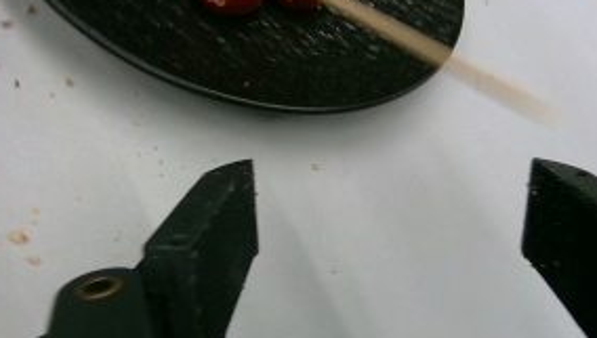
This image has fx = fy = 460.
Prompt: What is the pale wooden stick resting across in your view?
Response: The stick lies across the plate and sticks out past its edge.

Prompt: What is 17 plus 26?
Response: 43

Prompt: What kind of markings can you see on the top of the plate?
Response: The plate has light, streaky flecks across its top.

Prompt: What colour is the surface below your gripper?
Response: The surface is white, with a slightly greyish look.

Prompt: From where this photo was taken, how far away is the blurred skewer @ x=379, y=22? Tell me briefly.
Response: It's roughly 21.0 cm from the lens.

